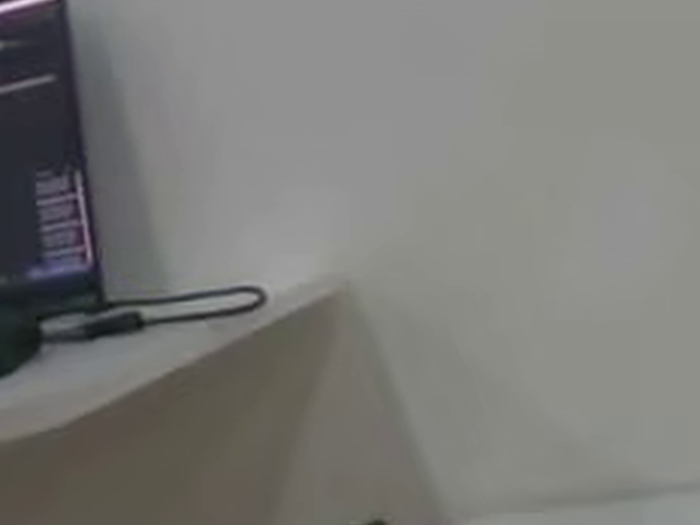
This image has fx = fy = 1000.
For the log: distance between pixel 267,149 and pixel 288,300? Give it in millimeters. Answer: approx 160 millimeters
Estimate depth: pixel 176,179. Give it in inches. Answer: It's 32.5 inches away.
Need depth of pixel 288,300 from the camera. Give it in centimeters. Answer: 67.8 centimeters.
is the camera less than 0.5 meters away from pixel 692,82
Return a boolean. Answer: False
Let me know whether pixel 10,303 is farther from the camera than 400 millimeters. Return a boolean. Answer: True
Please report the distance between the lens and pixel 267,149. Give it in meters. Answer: It's 0.791 meters away.
